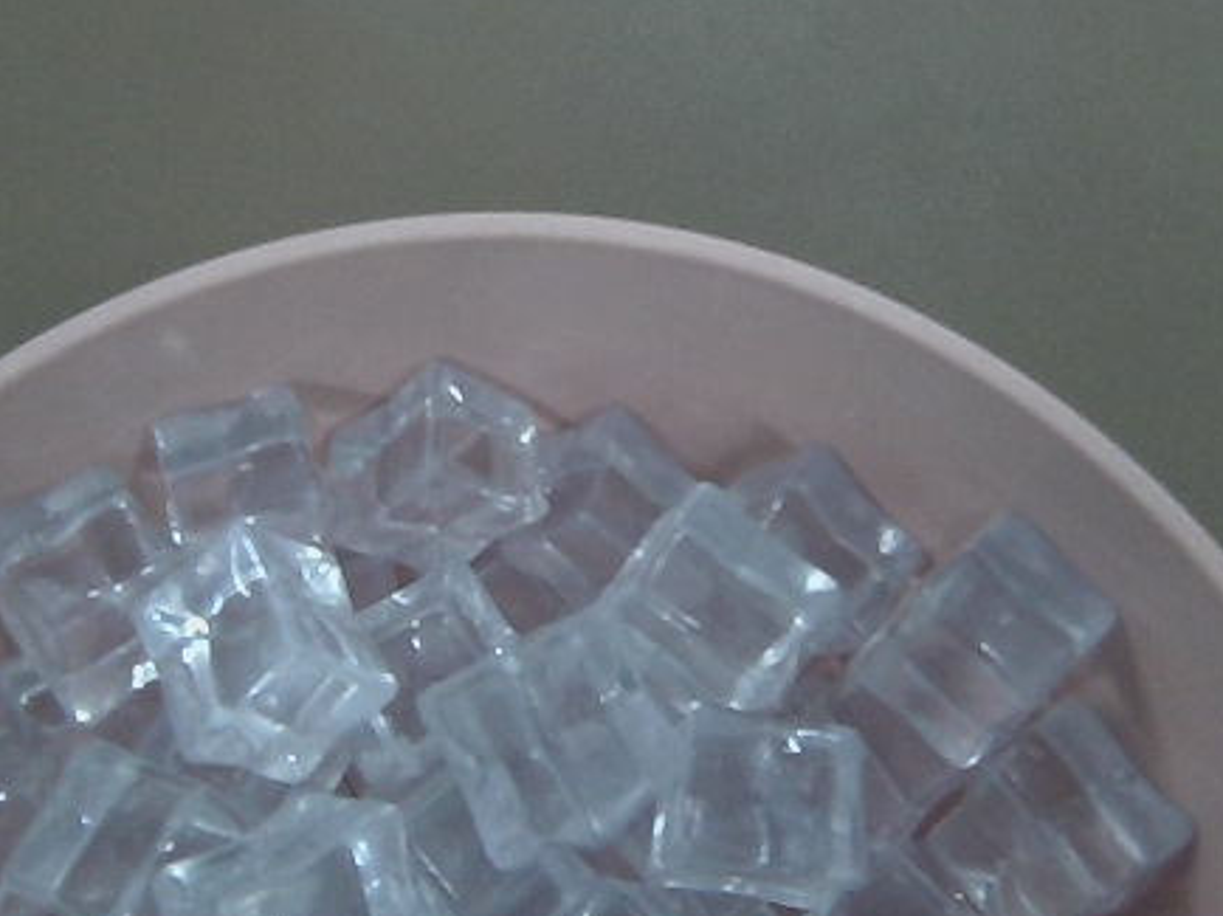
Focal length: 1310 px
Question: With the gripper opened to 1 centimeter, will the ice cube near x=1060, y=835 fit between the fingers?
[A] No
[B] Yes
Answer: [A]

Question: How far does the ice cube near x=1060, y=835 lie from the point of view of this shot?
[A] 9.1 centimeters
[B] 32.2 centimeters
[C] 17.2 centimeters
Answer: [C]

